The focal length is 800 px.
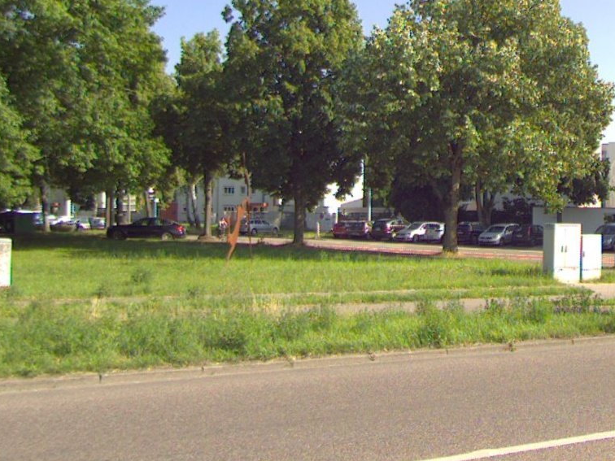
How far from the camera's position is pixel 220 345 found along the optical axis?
29.0ft

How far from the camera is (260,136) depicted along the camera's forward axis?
37394mm

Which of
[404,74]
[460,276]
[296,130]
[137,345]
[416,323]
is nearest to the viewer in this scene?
[137,345]

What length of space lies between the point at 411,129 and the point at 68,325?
90.5ft

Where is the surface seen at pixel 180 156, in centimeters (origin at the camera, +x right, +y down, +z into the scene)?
(-703, -404, 4671)

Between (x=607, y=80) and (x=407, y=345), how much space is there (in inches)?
1026

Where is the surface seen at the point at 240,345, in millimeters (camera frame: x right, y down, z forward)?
(-713, 1223, 9055)

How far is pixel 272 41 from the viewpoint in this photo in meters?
37.9

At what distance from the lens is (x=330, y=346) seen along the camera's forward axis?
929 cm

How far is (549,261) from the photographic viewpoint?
73.2ft

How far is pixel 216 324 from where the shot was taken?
31.9ft

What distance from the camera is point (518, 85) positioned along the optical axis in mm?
27735

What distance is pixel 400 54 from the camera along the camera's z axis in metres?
27.6

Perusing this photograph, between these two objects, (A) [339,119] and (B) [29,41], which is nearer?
(A) [339,119]

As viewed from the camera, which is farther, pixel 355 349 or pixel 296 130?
pixel 296 130

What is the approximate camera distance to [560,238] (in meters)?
22.4

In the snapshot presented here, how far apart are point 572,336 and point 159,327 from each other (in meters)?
5.39

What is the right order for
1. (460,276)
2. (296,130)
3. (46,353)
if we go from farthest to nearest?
(296,130), (460,276), (46,353)

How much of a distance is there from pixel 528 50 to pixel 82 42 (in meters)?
22.3

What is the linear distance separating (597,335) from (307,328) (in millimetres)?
3946

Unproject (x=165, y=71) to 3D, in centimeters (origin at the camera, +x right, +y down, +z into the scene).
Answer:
(-930, -1030, 5532)

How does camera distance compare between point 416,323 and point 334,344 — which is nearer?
point 334,344

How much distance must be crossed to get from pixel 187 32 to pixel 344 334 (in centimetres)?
4097
